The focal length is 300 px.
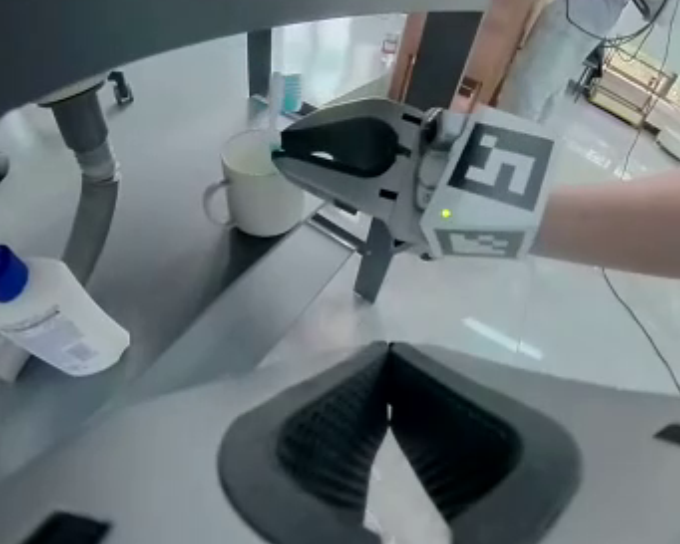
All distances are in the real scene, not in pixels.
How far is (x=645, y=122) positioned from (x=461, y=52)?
4.04 metres

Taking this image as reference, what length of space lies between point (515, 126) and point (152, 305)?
1.119ft

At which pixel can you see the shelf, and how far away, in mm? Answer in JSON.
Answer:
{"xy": [170, 299], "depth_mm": 291}

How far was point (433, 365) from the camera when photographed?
0.315 feet

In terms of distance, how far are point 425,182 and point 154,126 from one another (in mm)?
709

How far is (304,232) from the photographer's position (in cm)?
68.4

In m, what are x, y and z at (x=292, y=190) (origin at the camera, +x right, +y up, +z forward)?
(-0.051, 0.083, 0.302)

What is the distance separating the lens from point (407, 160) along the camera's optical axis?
192 millimetres

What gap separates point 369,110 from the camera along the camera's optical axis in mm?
203

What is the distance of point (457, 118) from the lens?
16.5 centimetres

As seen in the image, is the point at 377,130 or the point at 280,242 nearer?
the point at 377,130

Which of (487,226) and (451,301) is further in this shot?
(451,301)

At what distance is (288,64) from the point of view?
0.88 meters

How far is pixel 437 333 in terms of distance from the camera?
793 mm

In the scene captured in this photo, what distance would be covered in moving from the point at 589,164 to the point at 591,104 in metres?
1.78

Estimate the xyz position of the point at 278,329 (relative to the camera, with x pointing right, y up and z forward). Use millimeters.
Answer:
(-112, -107, 563)

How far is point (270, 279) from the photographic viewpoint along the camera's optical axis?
0.61m

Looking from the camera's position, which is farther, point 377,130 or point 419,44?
point 419,44
